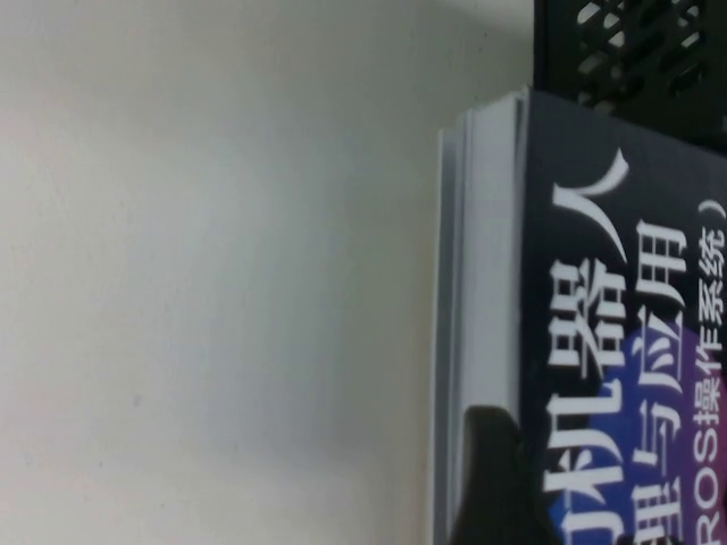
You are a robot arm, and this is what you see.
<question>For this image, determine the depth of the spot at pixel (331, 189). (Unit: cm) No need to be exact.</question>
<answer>Roughly 30 centimeters</answer>
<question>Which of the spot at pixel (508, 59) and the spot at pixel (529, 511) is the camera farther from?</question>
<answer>The spot at pixel (508, 59)</answer>
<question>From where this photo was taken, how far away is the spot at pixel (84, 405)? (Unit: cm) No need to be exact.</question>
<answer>Roughly 23 centimeters</answer>
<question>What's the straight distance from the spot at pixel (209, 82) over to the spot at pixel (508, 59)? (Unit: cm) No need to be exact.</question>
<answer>Roughly 19 centimeters</answer>
